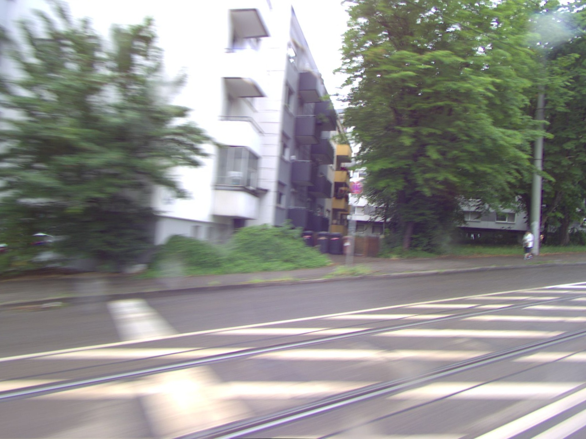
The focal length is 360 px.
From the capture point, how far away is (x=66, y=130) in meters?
7.82

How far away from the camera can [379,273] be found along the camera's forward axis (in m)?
12.1

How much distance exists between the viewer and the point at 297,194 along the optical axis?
83.5 ft

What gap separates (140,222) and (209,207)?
3600 mm

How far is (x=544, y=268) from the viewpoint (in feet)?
49.4

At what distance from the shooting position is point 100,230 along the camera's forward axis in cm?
1045

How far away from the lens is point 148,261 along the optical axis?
11.0 metres

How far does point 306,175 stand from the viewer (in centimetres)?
2231

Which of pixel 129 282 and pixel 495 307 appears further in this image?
pixel 129 282

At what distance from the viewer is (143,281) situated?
9161mm

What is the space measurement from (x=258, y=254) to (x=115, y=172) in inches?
206

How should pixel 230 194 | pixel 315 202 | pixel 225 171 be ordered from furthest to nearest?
pixel 315 202, pixel 225 171, pixel 230 194

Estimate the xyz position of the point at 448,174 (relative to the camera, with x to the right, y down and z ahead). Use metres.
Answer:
(6.09, -1.69, 14.43)

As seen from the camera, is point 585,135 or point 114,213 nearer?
point 114,213

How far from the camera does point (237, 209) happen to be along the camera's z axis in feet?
47.1

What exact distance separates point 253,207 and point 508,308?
11.2m

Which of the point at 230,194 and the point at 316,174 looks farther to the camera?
the point at 316,174

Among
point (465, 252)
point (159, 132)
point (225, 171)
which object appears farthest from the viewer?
point (465, 252)

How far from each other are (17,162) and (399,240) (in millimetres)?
16626

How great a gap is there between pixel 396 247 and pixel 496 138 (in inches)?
254

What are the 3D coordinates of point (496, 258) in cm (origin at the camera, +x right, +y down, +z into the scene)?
(988, 181, 1803)

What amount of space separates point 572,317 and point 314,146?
21884 millimetres

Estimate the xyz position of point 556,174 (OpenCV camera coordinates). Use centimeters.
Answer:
(1681, -278, 2380)
